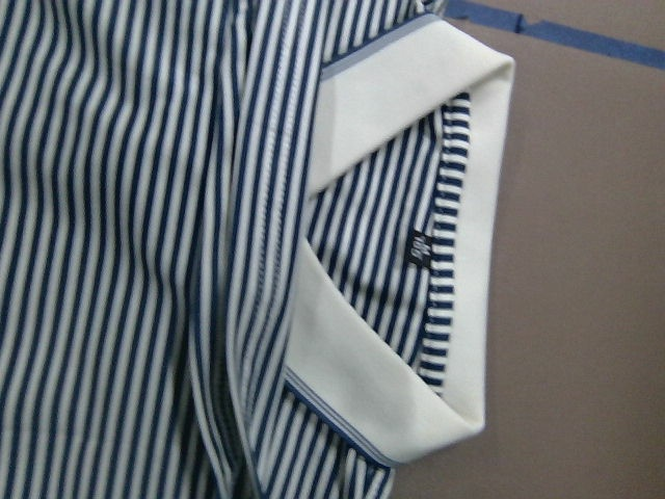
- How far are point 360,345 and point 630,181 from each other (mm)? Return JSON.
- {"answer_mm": 160}
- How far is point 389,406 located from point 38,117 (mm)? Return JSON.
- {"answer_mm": 183}
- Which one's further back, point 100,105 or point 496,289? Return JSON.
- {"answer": "point 496,289"}
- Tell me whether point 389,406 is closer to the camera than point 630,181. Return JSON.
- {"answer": true}
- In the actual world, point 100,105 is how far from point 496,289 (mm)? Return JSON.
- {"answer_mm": 188}
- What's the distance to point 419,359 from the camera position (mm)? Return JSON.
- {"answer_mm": 210}
